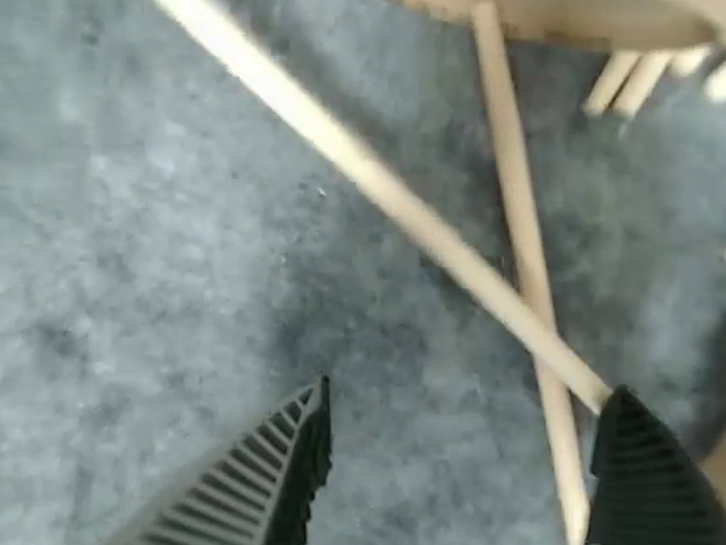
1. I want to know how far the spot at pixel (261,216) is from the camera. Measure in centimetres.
10.7 centimeters
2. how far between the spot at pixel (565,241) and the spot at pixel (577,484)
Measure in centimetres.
5.0 centimeters
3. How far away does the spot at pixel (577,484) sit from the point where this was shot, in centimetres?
12.2 centimeters
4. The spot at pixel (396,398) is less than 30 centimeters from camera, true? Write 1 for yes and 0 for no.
1
